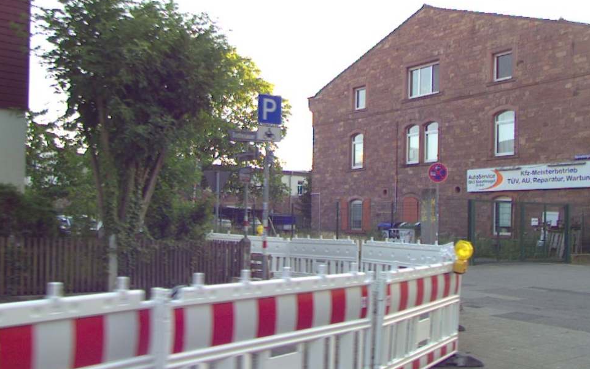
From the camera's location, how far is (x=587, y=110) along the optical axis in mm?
25918

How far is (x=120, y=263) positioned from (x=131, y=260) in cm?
18

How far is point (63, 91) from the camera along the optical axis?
33.1 ft

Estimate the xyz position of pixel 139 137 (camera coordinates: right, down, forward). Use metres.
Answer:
(-2.55, -0.74, 9.79)

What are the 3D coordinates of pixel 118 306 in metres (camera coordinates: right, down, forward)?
(-2.89, 1.91, 9.63)

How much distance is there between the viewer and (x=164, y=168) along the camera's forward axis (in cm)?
1323

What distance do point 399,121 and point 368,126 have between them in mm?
2462

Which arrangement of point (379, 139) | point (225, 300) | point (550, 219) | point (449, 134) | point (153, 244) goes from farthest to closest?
1. point (379, 139)
2. point (449, 134)
3. point (550, 219)
4. point (153, 244)
5. point (225, 300)

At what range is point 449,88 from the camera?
31396 millimetres

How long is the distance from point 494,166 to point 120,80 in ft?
74.8

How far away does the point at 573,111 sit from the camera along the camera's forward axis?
26449mm

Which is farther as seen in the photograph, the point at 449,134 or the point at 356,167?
the point at 356,167

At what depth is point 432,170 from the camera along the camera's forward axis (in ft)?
63.8

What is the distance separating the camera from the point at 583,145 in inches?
1022

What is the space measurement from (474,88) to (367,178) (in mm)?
8035

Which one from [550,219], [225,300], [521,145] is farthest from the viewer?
[521,145]

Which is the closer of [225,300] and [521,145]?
[225,300]

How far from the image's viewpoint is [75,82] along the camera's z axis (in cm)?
901

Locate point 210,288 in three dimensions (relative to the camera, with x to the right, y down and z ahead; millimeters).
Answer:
(-1568, 1847, 11112)

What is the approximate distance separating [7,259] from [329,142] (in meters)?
30.5

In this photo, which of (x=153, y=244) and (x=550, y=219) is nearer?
(x=153, y=244)

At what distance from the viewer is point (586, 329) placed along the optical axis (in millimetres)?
9191

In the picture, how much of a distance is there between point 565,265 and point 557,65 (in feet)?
31.2
